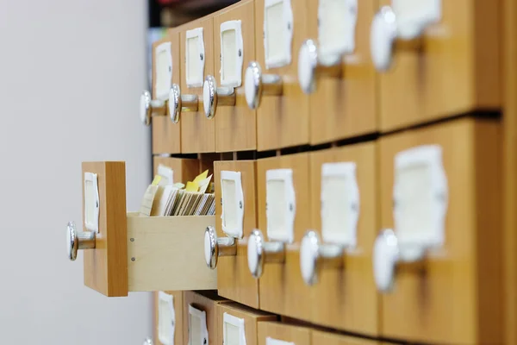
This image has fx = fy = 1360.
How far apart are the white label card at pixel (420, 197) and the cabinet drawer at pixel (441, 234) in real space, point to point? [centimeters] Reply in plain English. Measured in 3D, the distance from the white label card at pixel (420, 197) to the cabinet drawer at pixel (441, 234) is 3.4 cm.
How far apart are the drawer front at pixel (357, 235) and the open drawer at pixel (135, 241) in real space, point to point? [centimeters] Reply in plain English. Measured in 3D, the distance from the drawer front at pixel (357, 235) to the open drawer at pixel (135, 241) is 41.0 cm.
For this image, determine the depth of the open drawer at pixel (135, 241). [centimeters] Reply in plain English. The z-distance from the camera to the open drawer at pixel (135, 241) is 128.4 cm.
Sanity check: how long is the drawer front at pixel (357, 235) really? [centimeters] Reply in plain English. Physically, the drawer front at pixel (357, 235) is about 12.7 cm in length.
